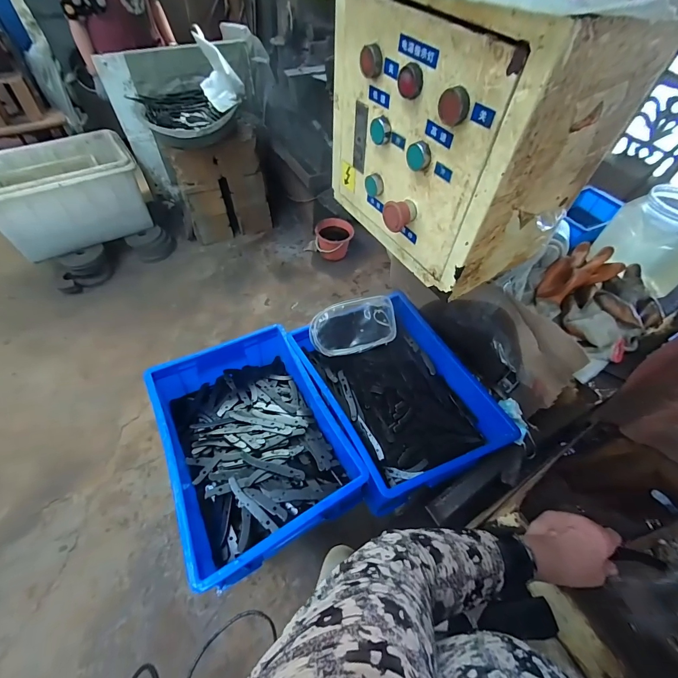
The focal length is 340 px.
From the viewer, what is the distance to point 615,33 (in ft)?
0.835

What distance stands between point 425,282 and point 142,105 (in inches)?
75.29

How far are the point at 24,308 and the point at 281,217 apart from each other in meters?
1.450

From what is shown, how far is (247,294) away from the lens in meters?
1.823

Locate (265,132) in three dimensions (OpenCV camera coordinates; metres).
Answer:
(-0.417, -1.176, 1.913)

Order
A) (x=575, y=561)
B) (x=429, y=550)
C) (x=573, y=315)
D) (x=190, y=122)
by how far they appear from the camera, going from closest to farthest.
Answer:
(x=429, y=550) → (x=575, y=561) → (x=573, y=315) → (x=190, y=122)

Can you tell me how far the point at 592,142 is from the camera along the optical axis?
358mm

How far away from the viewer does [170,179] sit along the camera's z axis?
2.077m

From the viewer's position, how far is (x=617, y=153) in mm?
2040

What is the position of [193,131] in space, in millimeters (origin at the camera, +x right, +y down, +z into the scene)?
(-688, -979, 1583)

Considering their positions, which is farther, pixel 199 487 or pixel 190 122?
pixel 190 122

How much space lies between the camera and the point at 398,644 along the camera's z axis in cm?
19.6

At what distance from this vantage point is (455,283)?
0.425 m

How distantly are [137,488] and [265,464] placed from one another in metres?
0.936

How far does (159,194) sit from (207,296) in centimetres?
90.9

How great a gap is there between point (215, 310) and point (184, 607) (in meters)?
1.211

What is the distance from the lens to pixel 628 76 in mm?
305

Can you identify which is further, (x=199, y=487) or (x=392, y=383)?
(x=392, y=383)

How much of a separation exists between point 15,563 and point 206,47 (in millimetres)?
2174

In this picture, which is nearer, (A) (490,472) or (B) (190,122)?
(A) (490,472)

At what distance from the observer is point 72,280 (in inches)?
71.10

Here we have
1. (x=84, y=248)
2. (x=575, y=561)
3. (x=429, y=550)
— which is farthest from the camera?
(x=84, y=248)

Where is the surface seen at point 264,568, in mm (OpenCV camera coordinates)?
(-243, 753, 1103)
